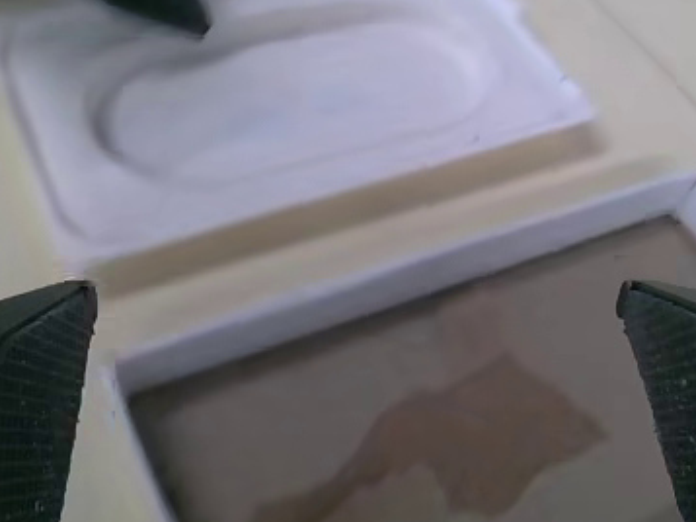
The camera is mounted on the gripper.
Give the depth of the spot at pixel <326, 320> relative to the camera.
7.4 inches

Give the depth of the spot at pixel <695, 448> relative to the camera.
3.5 inches

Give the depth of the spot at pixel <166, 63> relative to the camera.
9.1 inches

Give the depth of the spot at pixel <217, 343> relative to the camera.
6.9 inches

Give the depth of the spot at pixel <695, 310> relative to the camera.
3.5 inches

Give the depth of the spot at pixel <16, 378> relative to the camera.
2.9 inches

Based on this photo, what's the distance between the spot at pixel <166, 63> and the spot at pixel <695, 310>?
7.2 inches

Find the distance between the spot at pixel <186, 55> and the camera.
9.2 inches

